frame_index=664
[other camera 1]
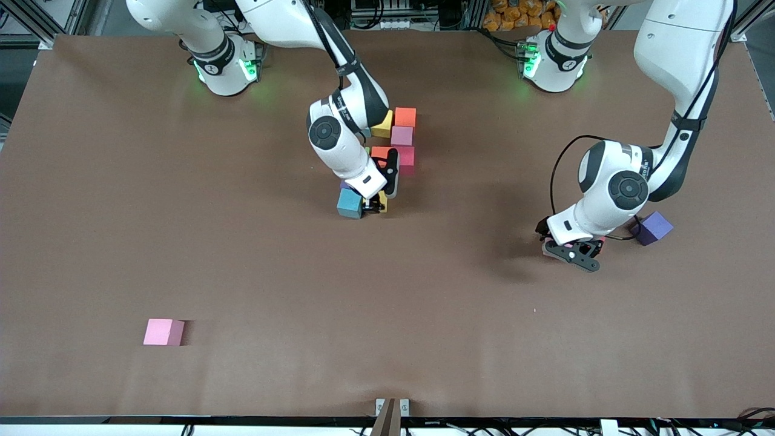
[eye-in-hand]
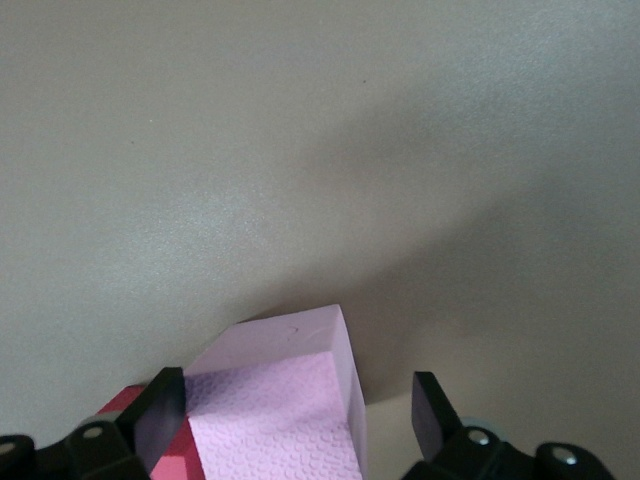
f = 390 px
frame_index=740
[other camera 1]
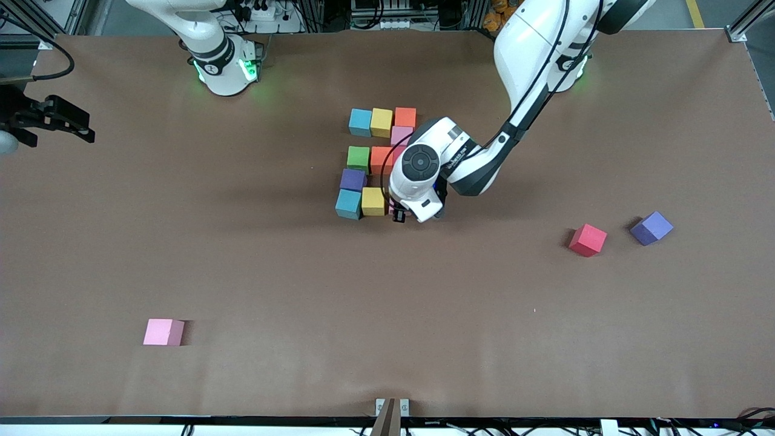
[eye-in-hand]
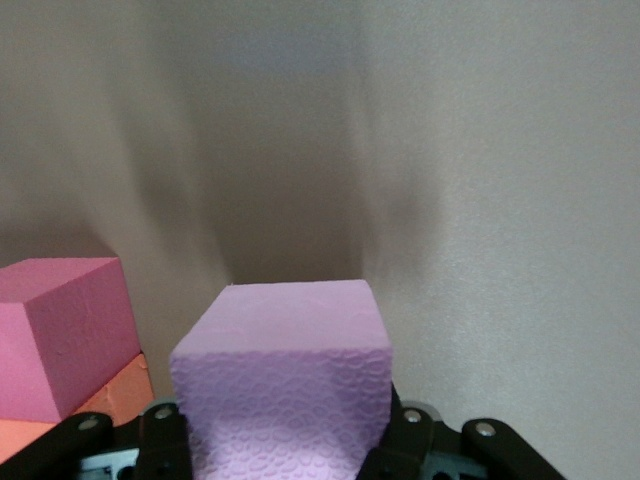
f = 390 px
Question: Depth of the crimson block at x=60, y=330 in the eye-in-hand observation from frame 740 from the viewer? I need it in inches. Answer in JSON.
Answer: {"value_in": 6.9}

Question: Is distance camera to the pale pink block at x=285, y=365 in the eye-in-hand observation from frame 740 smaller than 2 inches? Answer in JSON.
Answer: {"value": false}

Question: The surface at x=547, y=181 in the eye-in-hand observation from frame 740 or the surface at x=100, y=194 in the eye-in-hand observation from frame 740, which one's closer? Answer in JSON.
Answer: {"value": "surface at x=547, y=181 in the eye-in-hand observation from frame 740"}

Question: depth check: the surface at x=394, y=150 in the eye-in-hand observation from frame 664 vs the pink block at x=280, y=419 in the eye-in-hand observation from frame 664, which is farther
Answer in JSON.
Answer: {"value": "surface at x=394, y=150 in the eye-in-hand observation from frame 664"}

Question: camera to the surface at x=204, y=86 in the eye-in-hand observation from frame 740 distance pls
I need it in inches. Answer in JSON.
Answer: {"value_in": 7.0}

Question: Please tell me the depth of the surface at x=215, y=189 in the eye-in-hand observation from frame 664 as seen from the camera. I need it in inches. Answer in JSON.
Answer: {"value_in": 7.7}

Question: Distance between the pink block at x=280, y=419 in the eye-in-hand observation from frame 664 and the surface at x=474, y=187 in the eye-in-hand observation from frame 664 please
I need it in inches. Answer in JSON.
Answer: {"value_in": 5.4}

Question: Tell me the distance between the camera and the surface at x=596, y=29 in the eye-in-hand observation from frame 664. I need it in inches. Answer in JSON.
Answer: {"value_in": 7.0}

